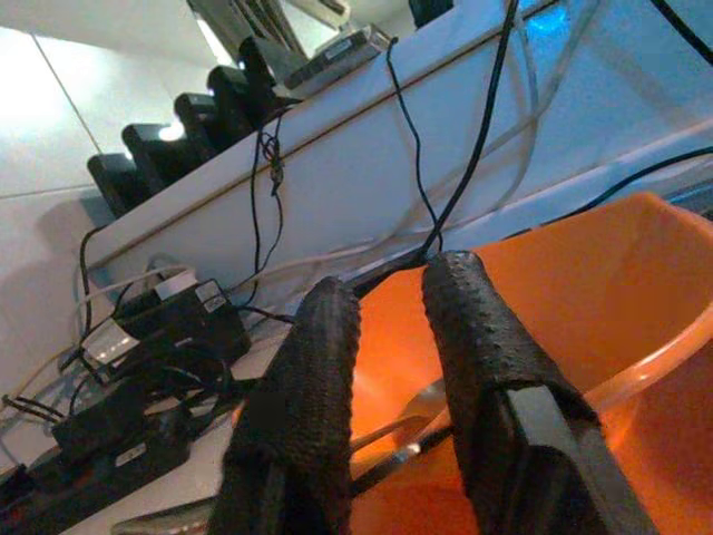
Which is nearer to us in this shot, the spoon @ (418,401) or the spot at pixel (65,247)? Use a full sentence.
In the depth comparison of the spoon @ (418,401) and the spot at pixel (65,247), the closer one is the spoon @ (418,401).

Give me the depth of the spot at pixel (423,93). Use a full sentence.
The scene depth at the spot at pixel (423,93) is 46.2 cm.

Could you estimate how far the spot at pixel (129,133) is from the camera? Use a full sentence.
The distance from the camera to the spot at pixel (129,133) is 62.4 cm.

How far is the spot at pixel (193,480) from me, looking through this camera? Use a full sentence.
From where the picture was taken, the spot at pixel (193,480) is about 31.3 cm away.

